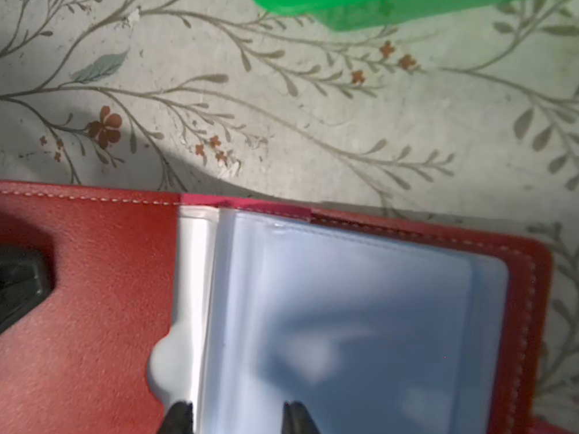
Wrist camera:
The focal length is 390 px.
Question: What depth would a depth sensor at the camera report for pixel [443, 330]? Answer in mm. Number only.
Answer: 101

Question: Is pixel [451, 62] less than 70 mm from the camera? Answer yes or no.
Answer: No.

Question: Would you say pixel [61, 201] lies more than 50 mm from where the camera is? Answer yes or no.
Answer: Yes.

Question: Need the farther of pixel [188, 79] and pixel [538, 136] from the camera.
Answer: pixel [188, 79]

